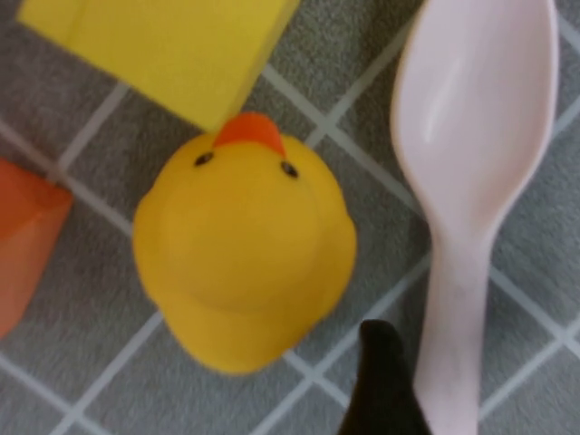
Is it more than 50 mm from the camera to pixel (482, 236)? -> yep
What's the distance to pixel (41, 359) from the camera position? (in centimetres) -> 14.5 cm
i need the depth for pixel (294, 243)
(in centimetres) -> 9.7 cm
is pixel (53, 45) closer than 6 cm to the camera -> nope
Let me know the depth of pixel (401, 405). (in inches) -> 3.1 in
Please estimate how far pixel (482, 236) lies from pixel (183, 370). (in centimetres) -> 8.2 cm
